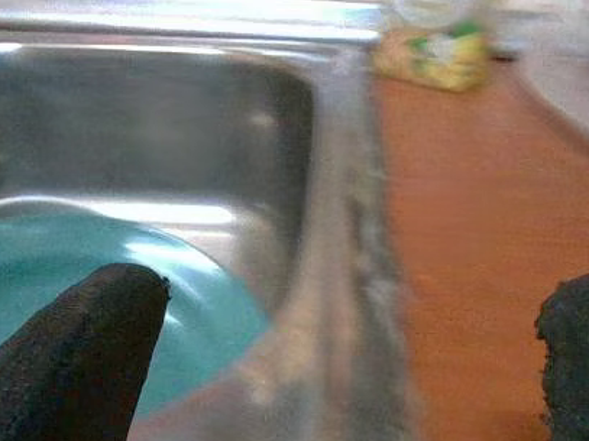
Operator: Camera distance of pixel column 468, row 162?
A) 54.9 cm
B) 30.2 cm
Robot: B
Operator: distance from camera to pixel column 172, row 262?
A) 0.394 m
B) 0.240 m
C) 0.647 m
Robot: A
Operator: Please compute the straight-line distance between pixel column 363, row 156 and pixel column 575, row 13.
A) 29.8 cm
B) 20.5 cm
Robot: A
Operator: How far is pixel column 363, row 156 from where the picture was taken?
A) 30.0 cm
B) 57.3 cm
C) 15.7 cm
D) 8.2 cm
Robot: A
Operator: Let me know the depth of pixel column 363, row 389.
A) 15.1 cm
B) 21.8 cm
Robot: A
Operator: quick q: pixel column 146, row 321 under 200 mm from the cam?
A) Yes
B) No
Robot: A
